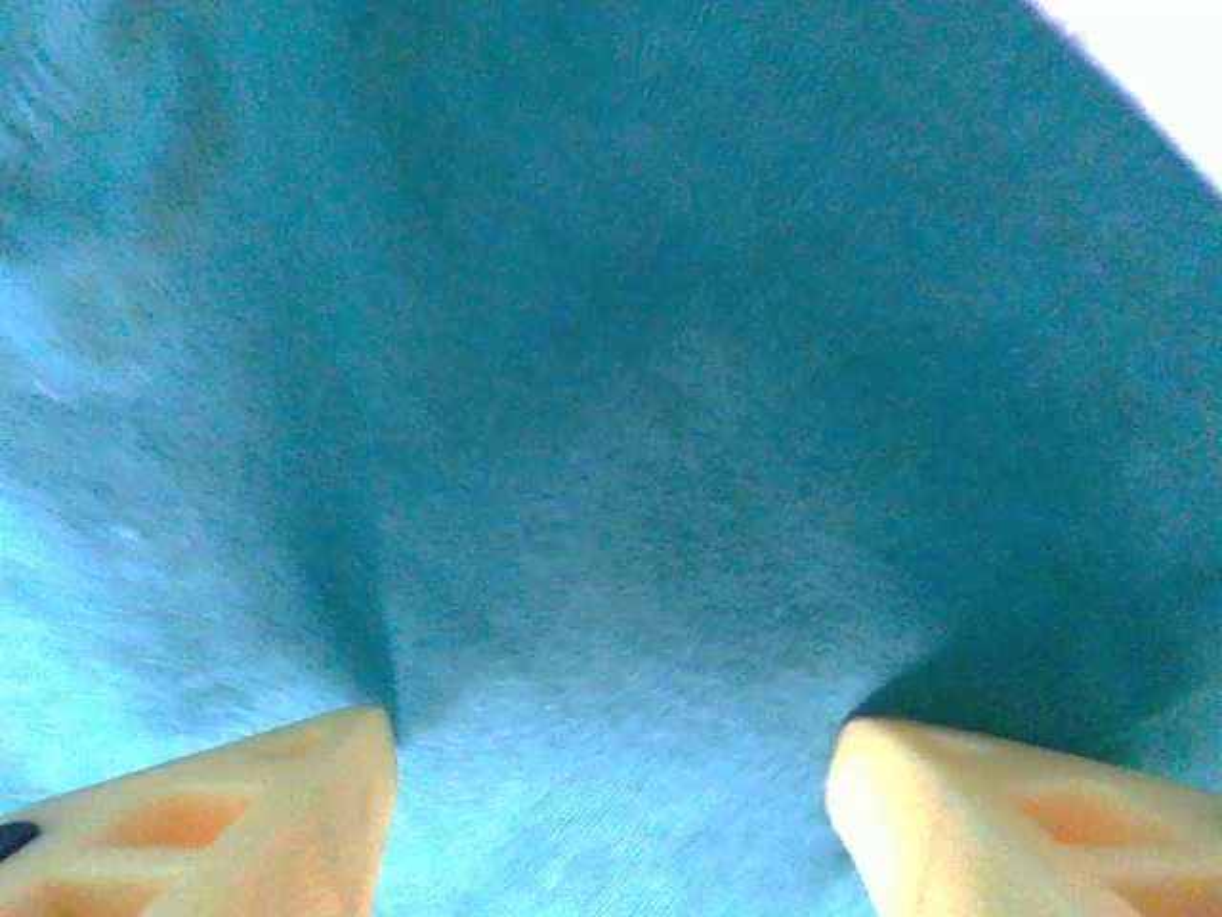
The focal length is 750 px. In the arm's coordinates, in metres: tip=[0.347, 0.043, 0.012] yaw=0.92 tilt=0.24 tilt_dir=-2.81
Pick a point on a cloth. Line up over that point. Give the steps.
Cloth: pixel (669, 383)
Going straight down, the gripper lands at: (627, 736)
Error right in the picture ≈ 0.006 m
Error up in the picture ≈ 0.047 m
Picture right, in the arm's axes = (cos(yaw), sin(yaw)) = (cos(0.92), sin(0.92)) = (0.606, 0.796)
Picture up, in the arm's axes = (-sin(yaw), cos(yaw)) = (-0.796, 0.606)
Move = error right × picture right + error up × picture up = 0.006 × (0.606, 0.796) + 0.047 × (-0.796, 0.606) = (-0.034, 0.033) m
New position = tip + move = (0.347, 0.043) + (-0.034, 0.033) = (0.313, 0.076) m
Distance to move = √((-0.034)² + 0.033²) = 0.047 m
Lined up before the move (within 0.02 m)? 0.047 ≥ 0.02, so no
